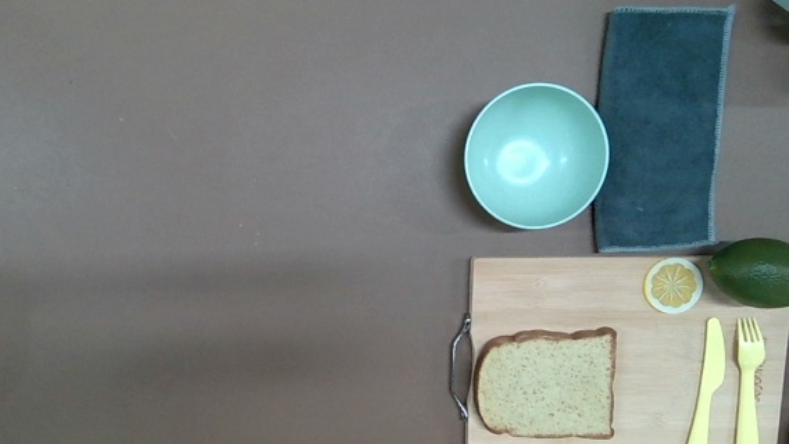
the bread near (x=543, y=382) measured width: 5.6 inches
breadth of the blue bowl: 5.1 inches
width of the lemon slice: 2.3 inches
